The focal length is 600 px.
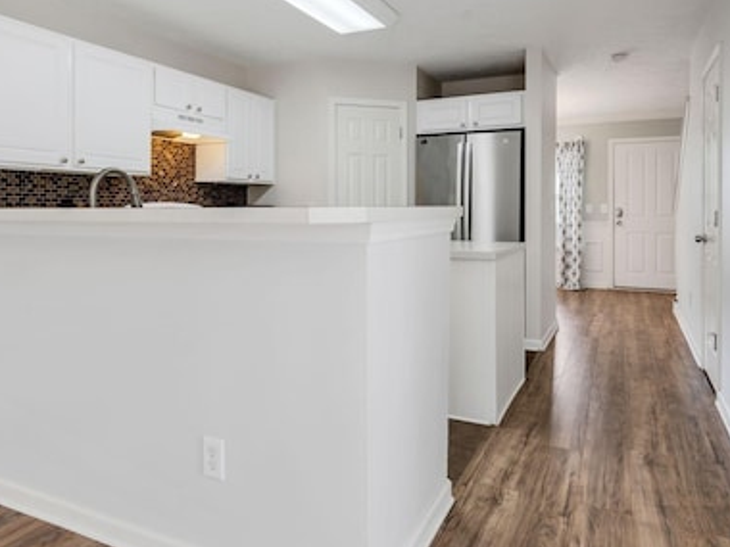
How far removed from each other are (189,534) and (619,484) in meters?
1.65

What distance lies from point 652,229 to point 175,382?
777 cm

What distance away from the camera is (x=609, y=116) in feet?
25.4

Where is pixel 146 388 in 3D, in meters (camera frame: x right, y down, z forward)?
(-0.67, 0.35, 1.84)

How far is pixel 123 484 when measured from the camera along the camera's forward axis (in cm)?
193

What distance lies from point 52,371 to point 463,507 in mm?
1528

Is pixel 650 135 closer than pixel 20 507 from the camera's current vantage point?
No

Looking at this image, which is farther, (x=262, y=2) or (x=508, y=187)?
(x=508, y=187)

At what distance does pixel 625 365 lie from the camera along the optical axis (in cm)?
431

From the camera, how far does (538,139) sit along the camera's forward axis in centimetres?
472

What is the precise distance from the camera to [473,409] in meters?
3.18

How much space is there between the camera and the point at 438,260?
2070mm

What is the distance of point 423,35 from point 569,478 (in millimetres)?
3022

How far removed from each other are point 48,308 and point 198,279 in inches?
27.1

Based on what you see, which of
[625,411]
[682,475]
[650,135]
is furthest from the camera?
[650,135]

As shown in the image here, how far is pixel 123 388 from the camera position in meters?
1.89

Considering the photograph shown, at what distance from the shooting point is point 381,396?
1.62m

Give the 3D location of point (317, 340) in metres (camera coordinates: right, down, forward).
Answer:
(-0.12, 0.17, 1.56)

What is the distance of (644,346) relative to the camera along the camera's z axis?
16.0 feet

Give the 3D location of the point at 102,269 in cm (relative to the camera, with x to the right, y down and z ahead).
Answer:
(-84, -2, 189)

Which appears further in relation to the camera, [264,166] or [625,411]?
[264,166]

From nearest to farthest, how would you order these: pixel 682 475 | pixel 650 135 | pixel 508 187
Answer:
pixel 682 475, pixel 508 187, pixel 650 135

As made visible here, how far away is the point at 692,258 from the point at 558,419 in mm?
2635
